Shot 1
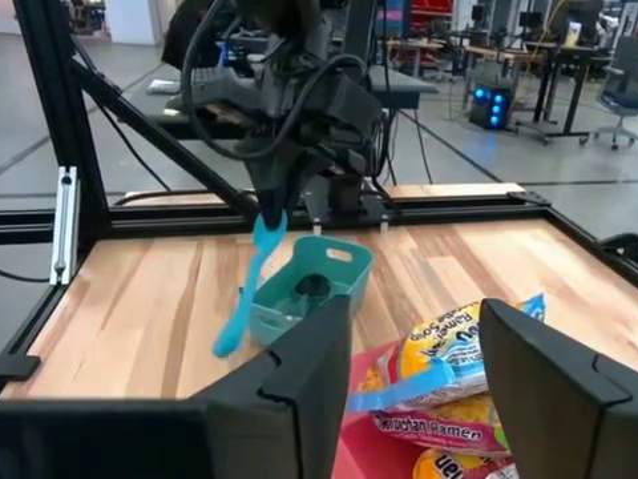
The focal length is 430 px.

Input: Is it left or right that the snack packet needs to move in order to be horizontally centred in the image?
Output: Left
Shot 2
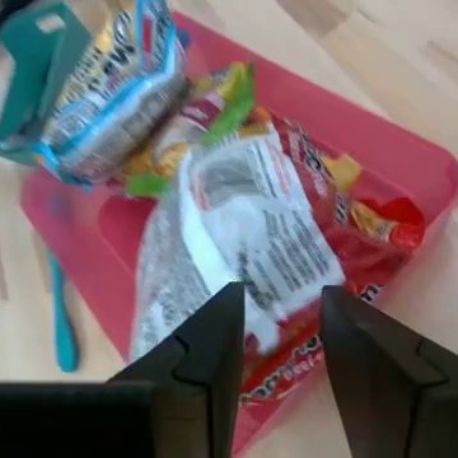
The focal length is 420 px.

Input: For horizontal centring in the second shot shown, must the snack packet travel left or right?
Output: Right
